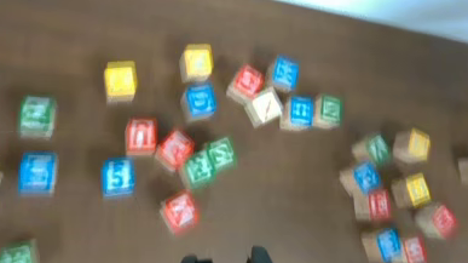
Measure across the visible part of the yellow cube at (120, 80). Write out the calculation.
Real span ≈ 3.2 cm
Opposite edges: (106, 82), (136, 79)
Span in the image = √((136 - 106)² + (82 - 79)²) = 30 px
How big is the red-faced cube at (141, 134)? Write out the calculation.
Real span ≈ 3.8 cm
Opposite edges: (141, 119), (141, 154)
Span in the image = 154 - 119 = 35 px
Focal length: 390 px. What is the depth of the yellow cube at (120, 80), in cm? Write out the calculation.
Distance = focal length · real span / span in the image = 390 · 3.2 / 30 = 41.6 cm
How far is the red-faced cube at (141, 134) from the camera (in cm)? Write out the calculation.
Distance = focal length · real span / span in the image = 390 · 3.8 / 35 = 42.3 cm
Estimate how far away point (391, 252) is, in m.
0.481
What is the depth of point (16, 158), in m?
0.416
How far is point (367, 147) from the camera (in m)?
0.503
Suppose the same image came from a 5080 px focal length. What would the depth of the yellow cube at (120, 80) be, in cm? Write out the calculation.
Distance = focal length · real span / span in the image = 5080 · 3.2 / 30 = 541.9 cm
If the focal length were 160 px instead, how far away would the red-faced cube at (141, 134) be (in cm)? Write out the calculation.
Distance = focal length · real span / span in the image = 160 · 3.8 / 35 = 17.4 cm
